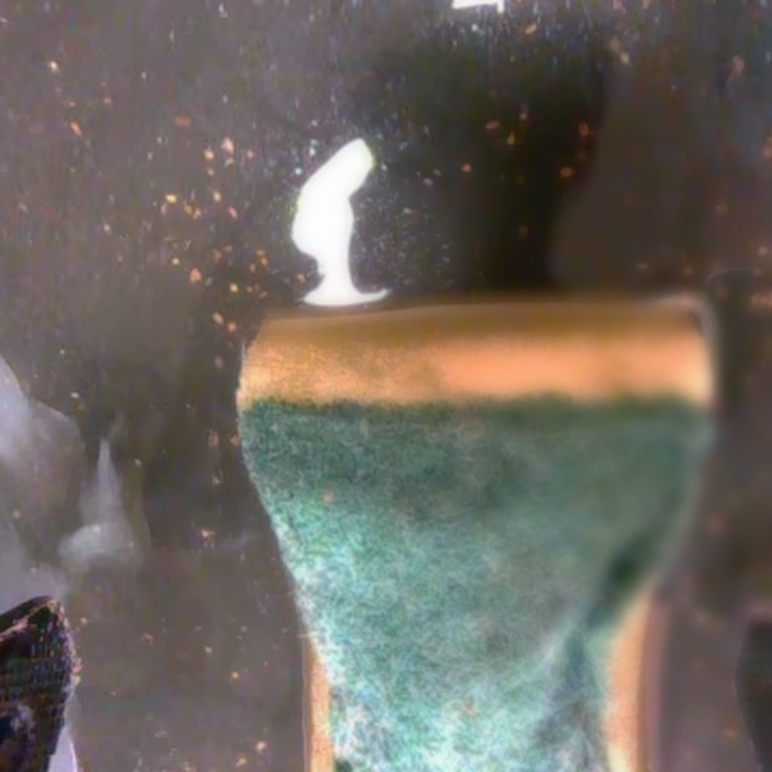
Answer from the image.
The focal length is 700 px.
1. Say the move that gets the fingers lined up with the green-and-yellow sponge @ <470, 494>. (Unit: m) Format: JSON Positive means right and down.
{"right_m": 0.008, "down_m": -0.027}
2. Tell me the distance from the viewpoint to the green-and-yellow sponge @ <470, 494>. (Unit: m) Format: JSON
{"answer_m": 0.079}
